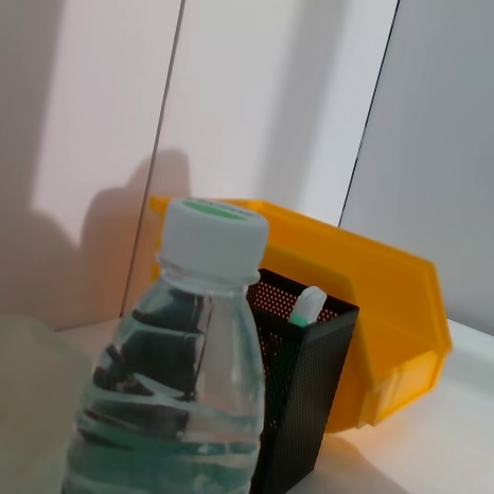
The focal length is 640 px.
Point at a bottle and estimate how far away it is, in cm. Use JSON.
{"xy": [170, 422], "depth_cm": 19.1}
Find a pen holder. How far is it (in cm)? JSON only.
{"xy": [304, 358], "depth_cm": 32.9}
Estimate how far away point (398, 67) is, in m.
0.848
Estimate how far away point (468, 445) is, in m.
0.489
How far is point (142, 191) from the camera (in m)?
0.527
